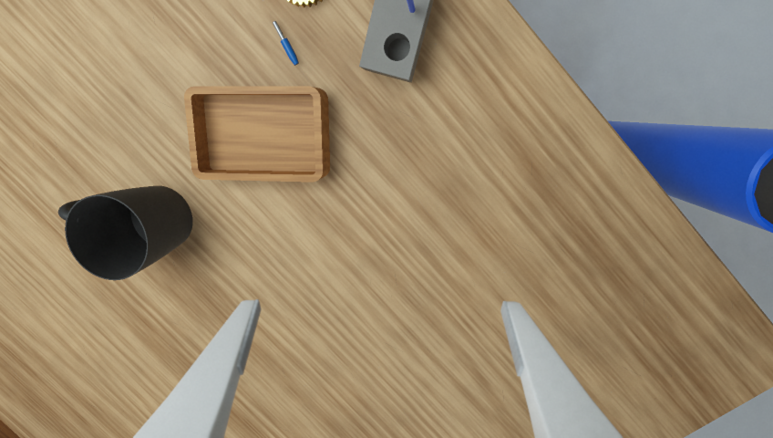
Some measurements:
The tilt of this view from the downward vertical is 15°.
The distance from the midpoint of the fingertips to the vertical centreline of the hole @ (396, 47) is 11.3 centimetres.
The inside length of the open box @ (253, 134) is 11.5 centimetres.
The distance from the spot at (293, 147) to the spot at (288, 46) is 9.2 centimetres.
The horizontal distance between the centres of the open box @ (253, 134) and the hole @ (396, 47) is 15.1 centimetres.
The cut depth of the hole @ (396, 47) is 2.9 centimetres.
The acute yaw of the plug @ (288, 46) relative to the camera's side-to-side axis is 62°.
